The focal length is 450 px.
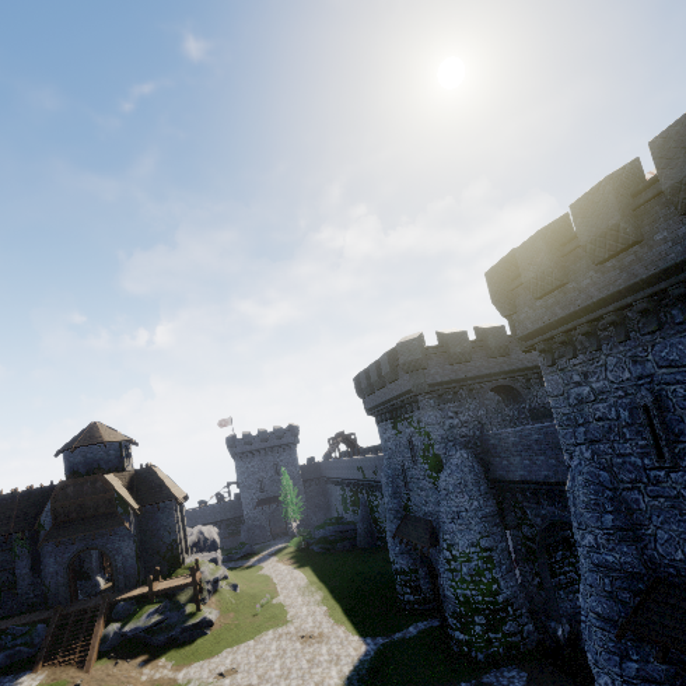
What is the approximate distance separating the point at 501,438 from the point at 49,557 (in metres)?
33.4

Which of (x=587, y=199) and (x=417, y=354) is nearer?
(x=587, y=199)

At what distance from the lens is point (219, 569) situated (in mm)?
36912

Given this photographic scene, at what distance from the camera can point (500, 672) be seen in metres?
19.9

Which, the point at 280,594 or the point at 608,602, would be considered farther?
the point at 280,594

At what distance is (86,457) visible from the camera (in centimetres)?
3756

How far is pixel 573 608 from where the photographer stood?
21.6 metres

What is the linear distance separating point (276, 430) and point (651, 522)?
63650 mm

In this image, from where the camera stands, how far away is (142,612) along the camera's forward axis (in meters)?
29.1

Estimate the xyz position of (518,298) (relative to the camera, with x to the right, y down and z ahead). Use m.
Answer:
(6.20, -1.48, 15.95)

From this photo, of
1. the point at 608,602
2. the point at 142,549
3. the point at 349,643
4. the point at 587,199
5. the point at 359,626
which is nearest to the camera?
the point at 587,199

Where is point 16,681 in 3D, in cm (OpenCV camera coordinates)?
(-1880, 1949, 2425)

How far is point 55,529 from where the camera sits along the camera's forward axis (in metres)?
32.5

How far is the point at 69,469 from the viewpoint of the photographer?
37.7 meters

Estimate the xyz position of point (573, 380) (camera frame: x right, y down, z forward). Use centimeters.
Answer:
(749, 127, 1448)

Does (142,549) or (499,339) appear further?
(142,549)

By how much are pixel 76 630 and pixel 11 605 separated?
902cm

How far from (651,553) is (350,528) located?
44.8 metres

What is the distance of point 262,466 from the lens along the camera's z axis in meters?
70.9

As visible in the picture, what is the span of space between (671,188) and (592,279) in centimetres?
322

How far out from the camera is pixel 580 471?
1419cm

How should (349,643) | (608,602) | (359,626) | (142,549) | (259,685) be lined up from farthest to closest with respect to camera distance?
(142,549)
(359,626)
(349,643)
(259,685)
(608,602)

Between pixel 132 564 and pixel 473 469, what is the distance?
2702cm
